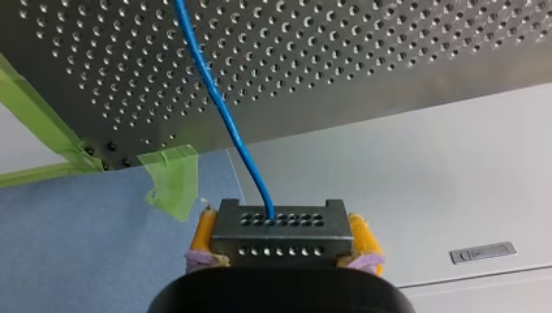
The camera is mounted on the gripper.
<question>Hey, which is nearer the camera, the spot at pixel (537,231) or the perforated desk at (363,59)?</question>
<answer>the perforated desk at (363,59)</answer>
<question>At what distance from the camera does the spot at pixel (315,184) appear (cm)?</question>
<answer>84.8 centimeters</answer>
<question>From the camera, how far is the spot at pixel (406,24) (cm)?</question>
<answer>35.3 centimeters</answer>
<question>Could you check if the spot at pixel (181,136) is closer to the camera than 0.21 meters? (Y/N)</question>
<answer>N</answer>
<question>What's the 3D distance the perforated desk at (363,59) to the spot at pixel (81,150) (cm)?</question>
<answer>33.5 centimeters</answer>
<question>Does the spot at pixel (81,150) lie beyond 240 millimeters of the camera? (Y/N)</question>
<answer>Y</answer>
